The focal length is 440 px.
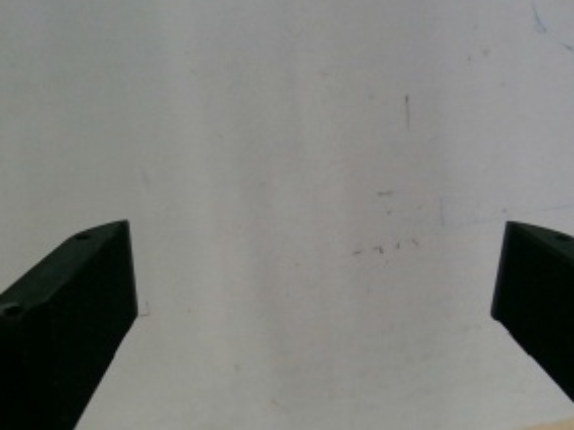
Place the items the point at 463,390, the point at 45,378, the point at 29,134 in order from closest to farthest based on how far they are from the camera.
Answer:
the point at 45,378 < the point at 29,134 < the point at 463,390

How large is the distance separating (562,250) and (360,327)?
0.494ft

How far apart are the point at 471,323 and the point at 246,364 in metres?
0.119

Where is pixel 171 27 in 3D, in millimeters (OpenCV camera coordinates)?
(-50, -82, 190)

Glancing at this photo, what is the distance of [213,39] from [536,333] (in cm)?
16.7

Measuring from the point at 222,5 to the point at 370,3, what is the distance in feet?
0.216

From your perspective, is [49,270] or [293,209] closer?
[49,270]

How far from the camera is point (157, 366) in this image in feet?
0.709

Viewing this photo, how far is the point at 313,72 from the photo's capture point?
200 millimetres

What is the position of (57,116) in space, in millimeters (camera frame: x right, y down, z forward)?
(-101, -44, 191)

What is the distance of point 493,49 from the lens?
0.208 metres

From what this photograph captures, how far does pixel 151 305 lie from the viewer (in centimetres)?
21.1

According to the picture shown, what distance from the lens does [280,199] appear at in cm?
20.9

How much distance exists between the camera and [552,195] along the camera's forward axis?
22.5cm

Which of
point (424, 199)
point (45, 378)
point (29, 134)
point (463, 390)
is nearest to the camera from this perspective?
point (45, 378)

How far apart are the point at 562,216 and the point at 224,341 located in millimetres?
183

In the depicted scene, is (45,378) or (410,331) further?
(410,331)

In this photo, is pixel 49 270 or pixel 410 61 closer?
pixel 49 270

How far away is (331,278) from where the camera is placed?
0.219 m

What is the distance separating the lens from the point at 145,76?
19.3 centimetres

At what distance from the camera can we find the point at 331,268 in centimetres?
21.8

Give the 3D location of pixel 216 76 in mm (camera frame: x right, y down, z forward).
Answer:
(-32, -62, 196)

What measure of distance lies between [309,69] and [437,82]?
0.198 feet
